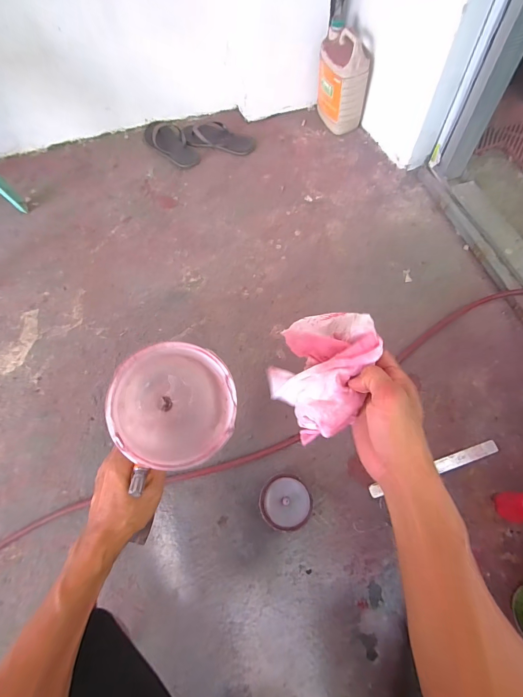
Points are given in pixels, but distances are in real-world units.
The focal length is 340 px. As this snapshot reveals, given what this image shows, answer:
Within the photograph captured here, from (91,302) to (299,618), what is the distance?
889mm

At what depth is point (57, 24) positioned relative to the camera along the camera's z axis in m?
1.001

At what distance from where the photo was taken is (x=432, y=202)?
3.346 feet

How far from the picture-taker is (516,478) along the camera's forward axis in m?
0.682

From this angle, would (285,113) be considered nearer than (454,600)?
No

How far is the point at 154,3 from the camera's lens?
3.338 feet

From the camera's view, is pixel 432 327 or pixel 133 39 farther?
pixel 133 39

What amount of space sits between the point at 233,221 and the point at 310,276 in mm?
310

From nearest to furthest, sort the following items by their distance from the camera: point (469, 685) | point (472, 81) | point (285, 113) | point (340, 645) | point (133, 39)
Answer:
point (469, 685) → point (340, 645) → point (472, 81) → point (133, 39) → point (285, 113)

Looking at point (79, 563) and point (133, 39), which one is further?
point (133, 39)

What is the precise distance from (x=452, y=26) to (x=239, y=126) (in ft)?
2.285

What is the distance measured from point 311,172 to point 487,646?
3.883ft

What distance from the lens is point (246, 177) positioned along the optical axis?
1.113 metres

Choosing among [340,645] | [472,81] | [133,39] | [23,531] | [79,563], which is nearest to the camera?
[79,563]

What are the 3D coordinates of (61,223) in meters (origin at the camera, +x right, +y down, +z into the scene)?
(-0.641, -0.402, 1.079)

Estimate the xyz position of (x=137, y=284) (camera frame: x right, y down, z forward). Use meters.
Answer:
(-0.355, -0.183, 0.962)

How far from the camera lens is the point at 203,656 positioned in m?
0.597

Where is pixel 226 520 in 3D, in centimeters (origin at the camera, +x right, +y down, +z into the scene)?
(-7.3, 35.2, 68.8)

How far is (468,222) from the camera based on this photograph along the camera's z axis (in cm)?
95.5

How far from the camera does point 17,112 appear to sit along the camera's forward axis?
3.733ft

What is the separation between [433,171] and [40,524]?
140.2 cm

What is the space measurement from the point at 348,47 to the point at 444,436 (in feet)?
3.688

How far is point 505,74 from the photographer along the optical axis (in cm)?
80.7
